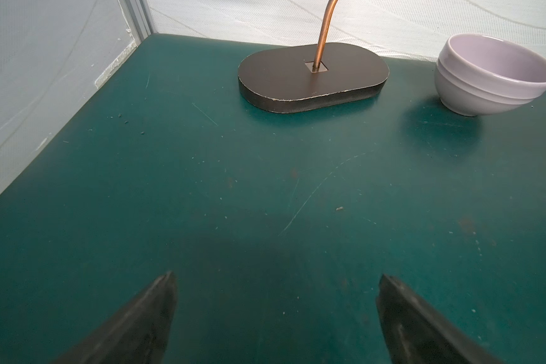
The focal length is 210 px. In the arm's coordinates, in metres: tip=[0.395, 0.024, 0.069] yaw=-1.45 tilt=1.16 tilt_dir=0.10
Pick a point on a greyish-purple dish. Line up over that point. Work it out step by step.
Greyish-purple dish: at (493, 75)
Where the gripper would land: (272, 309)
Offset right in the picture ≈ 0.222 m
Offset up in the picture ≈ 0.186 m
Picture right, in the arm's axes = (cos(yaw), sin(yaw)) = (cos(-1.45), sin(-1.45)) = (0.121, -0.993)
Picture up, in the arm's axes = (-sin(yaw), cos(yaw)) = (0.993, 0.121)
Move = offset right × picture right + offset up × picture up = 0.222 × (0.121, -0.993) + 0.186 × (0.993, 0.121) = (0.212, -0.198) m
Target = tip + move = (0.395, 0.024) + (0.212, -0.198) = (0.607, -0.174) m
Distance to move = √(0.212² + (-0.198)²) = 0.290 m
Lined up before moving (within 0.02 m)? 0.290 ≥ 0.02, so no
